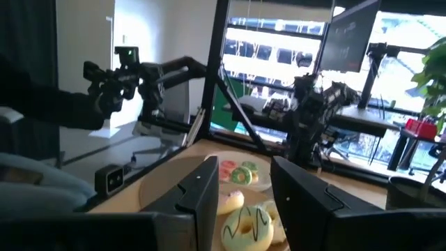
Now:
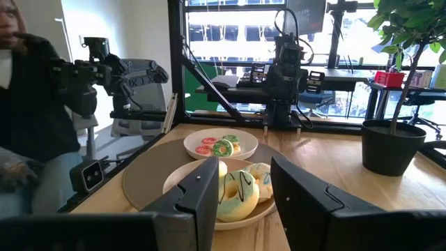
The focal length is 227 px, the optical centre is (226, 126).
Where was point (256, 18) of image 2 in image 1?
[291, 43]
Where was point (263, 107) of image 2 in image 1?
[285, 136]
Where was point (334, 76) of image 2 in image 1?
[363, 119]
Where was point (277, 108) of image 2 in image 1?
[300, 142]
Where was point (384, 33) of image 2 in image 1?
[428, 93]
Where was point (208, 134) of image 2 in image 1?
[228, 156]
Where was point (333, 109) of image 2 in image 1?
[354, 145]
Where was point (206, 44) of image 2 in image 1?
[237, 59]
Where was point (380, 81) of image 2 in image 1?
[412, 128]
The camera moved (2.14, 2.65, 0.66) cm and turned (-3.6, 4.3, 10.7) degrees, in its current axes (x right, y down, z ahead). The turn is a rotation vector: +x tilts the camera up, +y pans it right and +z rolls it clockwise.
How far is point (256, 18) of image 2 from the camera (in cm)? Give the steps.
In image 1: (291, 43)
Lens distortion: small
Without the rotation = (291, 43) rotated by (3.6, -4.3, -10.7) degrees = (257, 19)
Parallax in x = 257 − 256 = 1 px, too small to triangulate
Depth ≈ 318.0 cm
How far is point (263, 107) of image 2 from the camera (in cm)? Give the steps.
In image 1: (285, 136)
Lens distortion: small
Without the rotation = (285, 136) rotated by (3.6, -4.3, -10.7) degrees = (267, 112)
Parallax in y = 112 − 107 = 5 px, too small to triangulate
Depth ≈ 98.2 cm
